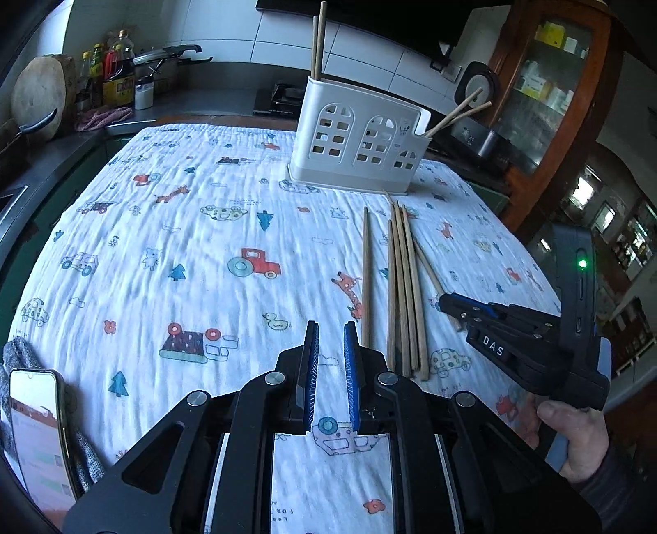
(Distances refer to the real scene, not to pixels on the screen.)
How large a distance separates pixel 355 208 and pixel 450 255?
0.462ft

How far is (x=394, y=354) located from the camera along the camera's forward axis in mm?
186

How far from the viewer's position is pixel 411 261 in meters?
0.262

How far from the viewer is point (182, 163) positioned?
0.304m

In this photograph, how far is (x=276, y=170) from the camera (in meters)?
0.341

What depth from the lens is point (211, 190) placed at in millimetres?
274

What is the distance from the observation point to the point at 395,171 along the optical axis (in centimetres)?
35.3

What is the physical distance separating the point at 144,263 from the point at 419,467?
23.4cm

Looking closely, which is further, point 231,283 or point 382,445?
point 231,283

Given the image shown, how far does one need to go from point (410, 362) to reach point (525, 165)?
1241 mm

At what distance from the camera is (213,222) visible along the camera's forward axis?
0.236 m

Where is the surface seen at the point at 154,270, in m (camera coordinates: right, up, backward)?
(-0.150, -0.005, -0.177)

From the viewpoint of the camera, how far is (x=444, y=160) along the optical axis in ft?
2.542

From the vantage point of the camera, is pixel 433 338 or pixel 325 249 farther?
pixel 325 249

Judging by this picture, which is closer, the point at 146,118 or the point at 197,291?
the point at 197,291

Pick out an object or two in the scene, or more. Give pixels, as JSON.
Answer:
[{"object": "phone", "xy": [39, 436]}, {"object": "wooden cabinet", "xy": [554, 82]}]

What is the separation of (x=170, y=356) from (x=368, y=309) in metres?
0.162

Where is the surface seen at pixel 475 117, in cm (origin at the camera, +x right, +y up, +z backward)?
(75.0, 77.0, -99.4)
